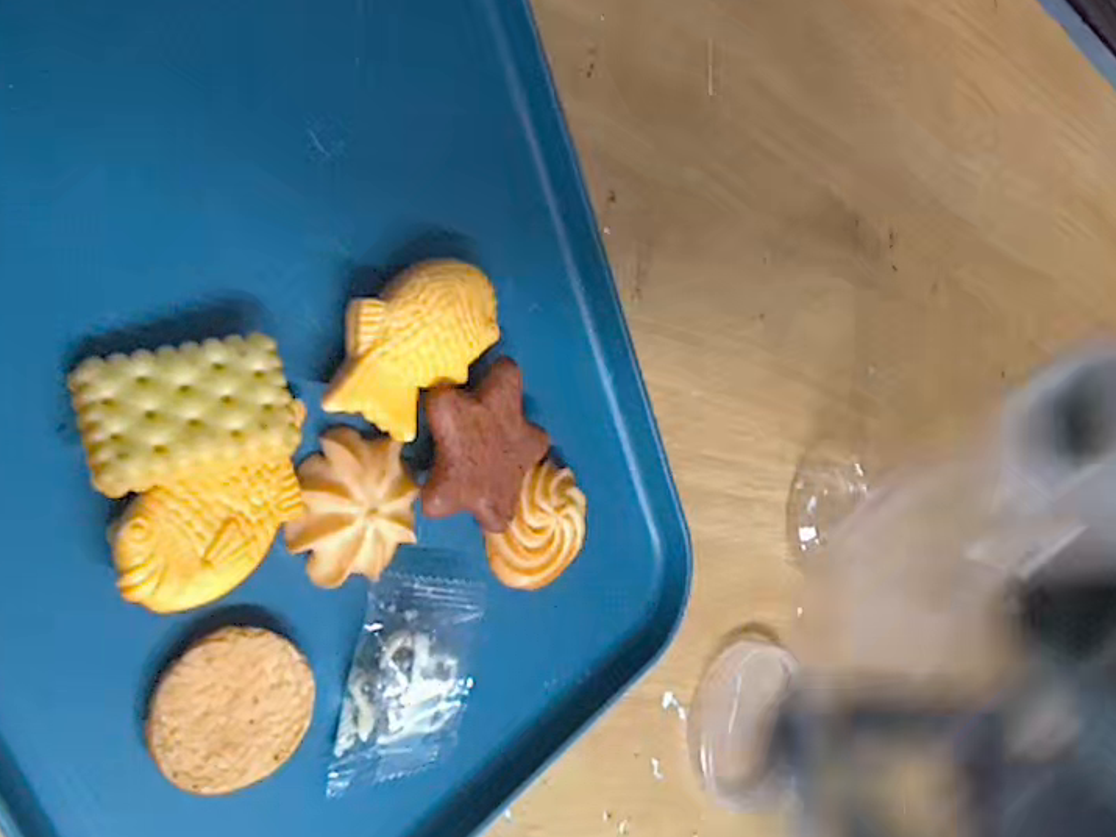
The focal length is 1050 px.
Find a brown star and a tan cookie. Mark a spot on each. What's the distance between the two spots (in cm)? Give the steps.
Brown star: pixel (492, 445), depth ≈ 33.0 cm
Tan cookie: pixel (233, 692), depth ≈ 28.2 cm
Gap in the image plane ≈ 8.4 cm
Depth gap = 33.0 - 28.2 = 4.8 cm
Distance = √(gap in the image plane² + depth gap²) = √(8.4² + 4.8²) = 9.7 cm
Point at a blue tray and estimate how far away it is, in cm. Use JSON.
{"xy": [35, 35], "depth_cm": 25.1}
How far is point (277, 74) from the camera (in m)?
0.29
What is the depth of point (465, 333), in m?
0.32
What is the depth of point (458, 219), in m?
0.34
